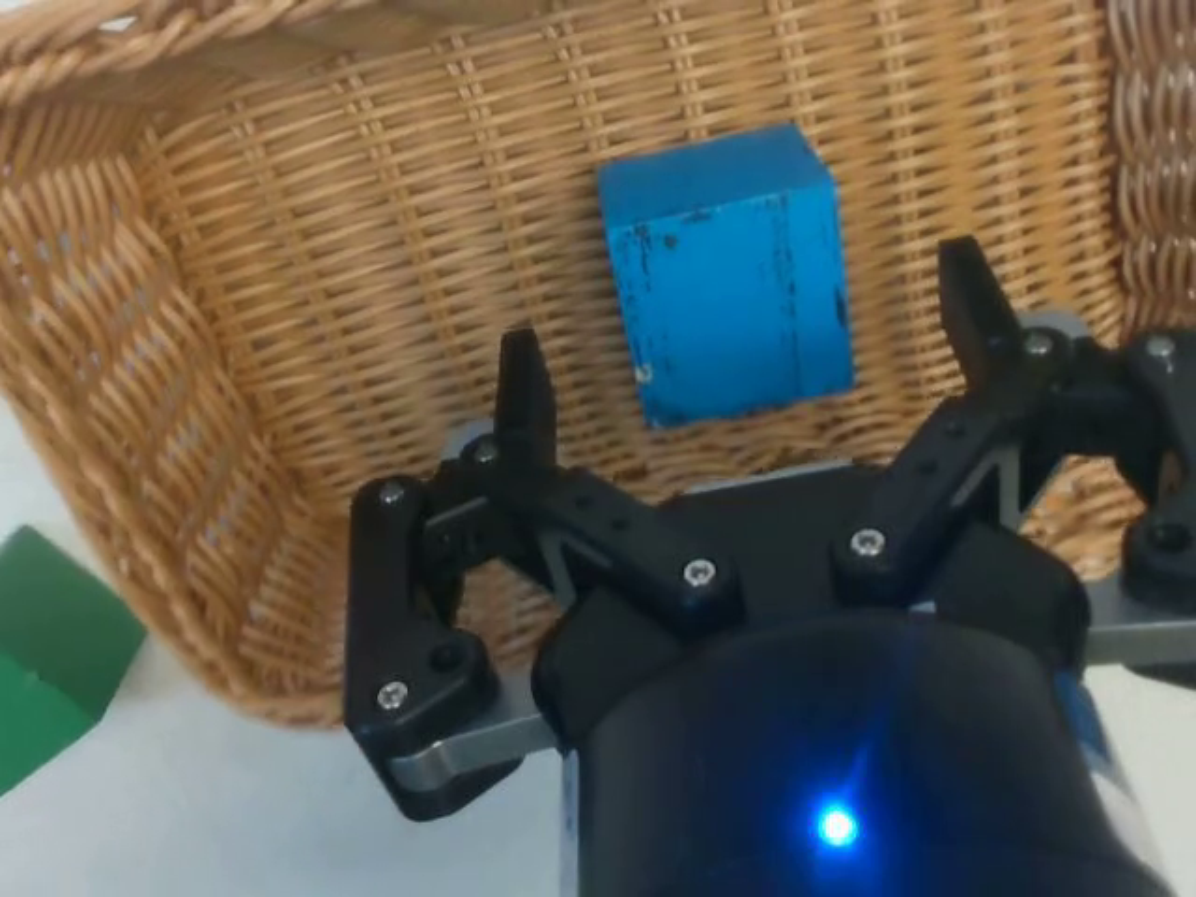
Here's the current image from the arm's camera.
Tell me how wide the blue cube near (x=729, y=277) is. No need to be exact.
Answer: 50 millimeters.
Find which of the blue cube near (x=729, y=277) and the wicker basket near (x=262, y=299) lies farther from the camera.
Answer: The wicker basket.
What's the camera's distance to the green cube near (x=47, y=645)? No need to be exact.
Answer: 332 millimeters.
